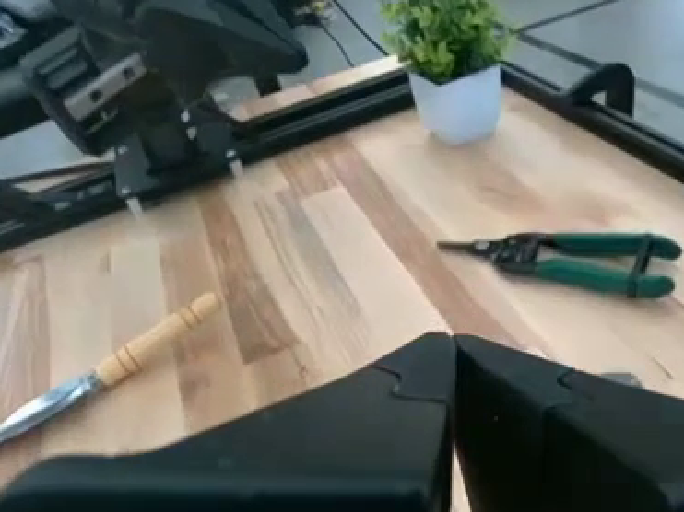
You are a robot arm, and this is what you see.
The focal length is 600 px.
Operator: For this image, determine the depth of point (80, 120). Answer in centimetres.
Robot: 31.5 cm
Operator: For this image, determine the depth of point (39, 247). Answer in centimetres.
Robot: 60.0 cm
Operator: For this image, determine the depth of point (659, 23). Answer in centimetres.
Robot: 273.8 cm
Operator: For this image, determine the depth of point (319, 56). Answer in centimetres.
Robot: 310.0 cm
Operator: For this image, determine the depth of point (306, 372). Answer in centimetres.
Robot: 38.4 cm
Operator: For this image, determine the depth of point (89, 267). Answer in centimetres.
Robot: 55.0 cm
